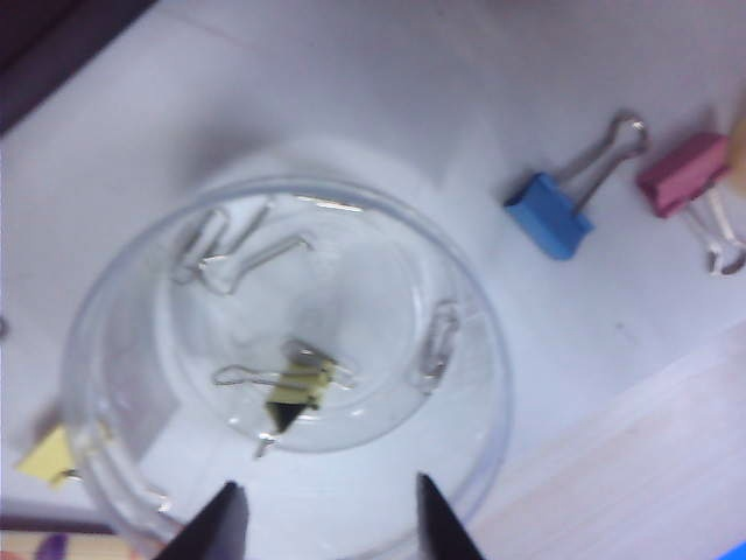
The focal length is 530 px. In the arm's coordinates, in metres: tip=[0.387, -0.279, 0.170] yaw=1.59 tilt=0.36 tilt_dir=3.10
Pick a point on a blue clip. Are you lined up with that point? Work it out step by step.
Blue clip: pixel (553, 221)
Spot straight below the gripper: (349, 355)
Offset right in the image ≈ 0.063 m
Offset up in the image ≈ 0.048 m
Image right, in the arm's axes = (cos(yaw), sin(yaw)) = (cos(1.59), sin(1.59)) = (-0.019, 1.000)
Image up, in the arm's axes = (-sin(yaw), cos(yaw)) = (-1.000, -0.019)
Move = offset right · image right + offset up · image up = 0.063 · (-0.019, 1.000) + 0.048 · (-1.000, -0.019) = (-0.049, 0.062) m
Target = tip + move = (0.387, -0.279) + (-0.049, 0.062) = (0.338, -0.217) m
Distance to move = √((-0.049)² + 0.062²) = 0.079 m
Lined up (within 0.02 m)? 0.079 ≥ 0.02, so no
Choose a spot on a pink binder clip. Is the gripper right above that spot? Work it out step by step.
Pink binder clip: pixel (690, 169)
Spot straight below the gripper: (349, 355)
Offset right in the image ≈ 0.104 m
Offset up in the image ≈ 0.064 m
Image right, in the arm's axes = (cos(yaw), sin(yaw)) = (cos(1.59), sin(1.59)) = (-0.019, 1.000)
Image up, in the arm's axes = (-sin(yaw), cos(yaw)) = (-1.000, -0.019)
Move = offset right · image right + offset up · image up = 0.104 · (-0.019, 1.000) + 0.064 · (-1.000, -0.019) = (-0.066, 0.103) m
Target = tip + move = (0.387, -0.279) + (-0.066, 0.103) = (0.321, -0.176) m
Distance to move = √((-0.066)² + 0.103²) = 0.122 m
Lined up (within 0.02 m)? 0.122 ≥ 0.02, so no
